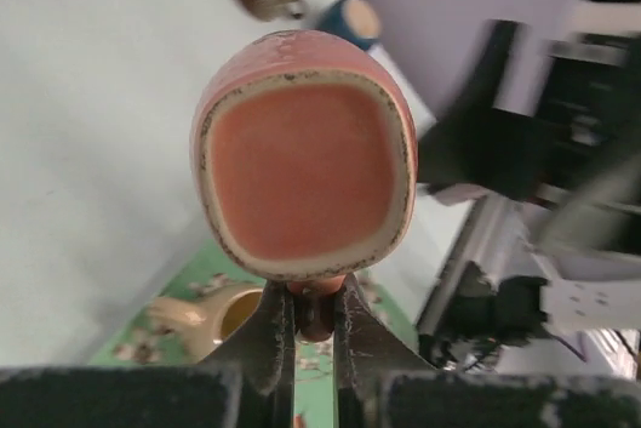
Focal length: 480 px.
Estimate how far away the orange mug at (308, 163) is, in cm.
9.5
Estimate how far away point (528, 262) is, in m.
0.897
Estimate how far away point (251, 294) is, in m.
0.421
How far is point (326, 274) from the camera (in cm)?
10.0
